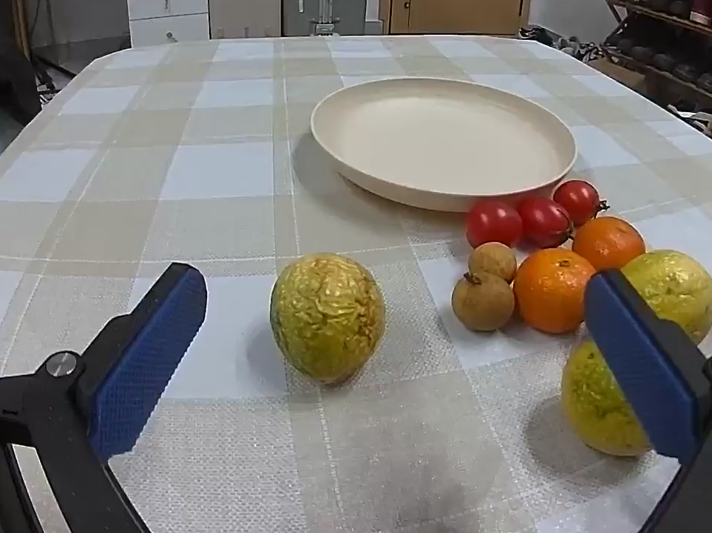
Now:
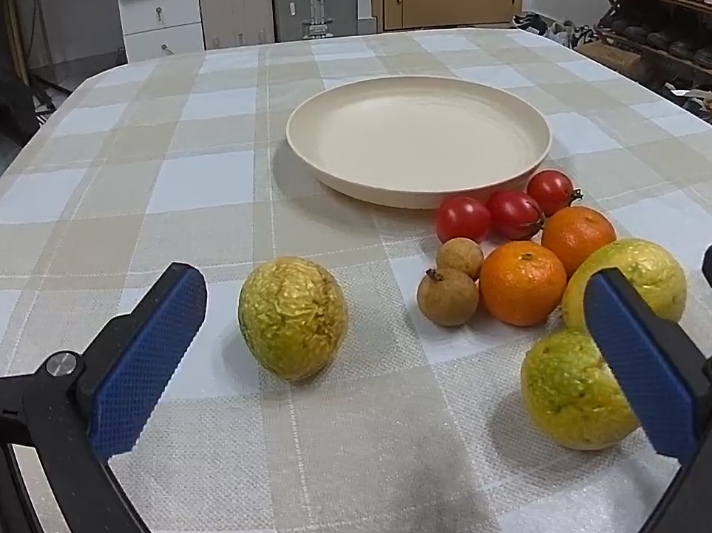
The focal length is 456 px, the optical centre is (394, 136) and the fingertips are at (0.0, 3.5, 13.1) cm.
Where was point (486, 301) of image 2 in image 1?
[521, 307]
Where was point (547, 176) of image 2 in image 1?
[574, 186]
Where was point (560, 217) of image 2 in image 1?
[591, 227]
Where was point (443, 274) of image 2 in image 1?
[480, 277]
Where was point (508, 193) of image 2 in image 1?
[537, 200]
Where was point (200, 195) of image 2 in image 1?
[210, 183]
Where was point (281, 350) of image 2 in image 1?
[319, 350]
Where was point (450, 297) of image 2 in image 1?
[488, 301]
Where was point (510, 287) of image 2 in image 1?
[548, 293]
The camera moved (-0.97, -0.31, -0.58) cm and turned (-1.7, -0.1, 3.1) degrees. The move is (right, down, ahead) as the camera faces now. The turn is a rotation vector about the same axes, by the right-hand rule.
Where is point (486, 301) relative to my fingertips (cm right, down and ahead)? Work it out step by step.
Match in image 1: (521, 307)
Lens distortion: too large to triangulate
Depth ≈ 22.8 cm
Right of the camera ≈ 4.9 cm
Down from the camera ≈ 8.8 cm
Offset = (right, down, depth) − fingertips = (4.9, 8.8, 22.8) − (0.0, 3.5, 13.1) = (4.9, 5.3, 9.7) cm
Between the fingers? no
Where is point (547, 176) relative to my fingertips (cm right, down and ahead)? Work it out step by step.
Match in image 1: (574, 186)
Lens distortion: too large to triangulate
Depth ≈ 30.9 cm
Right of the camera ≈ 10.9 cm
Down from the camera ≈ 2.8 cm
Offset = (right, down, depth) − fingertips = (10.9, 2.8, 30.9) − (0.0, 3.5, 13.1) = (10.9, -0.7, 17.8) cm
Between the fingers? no
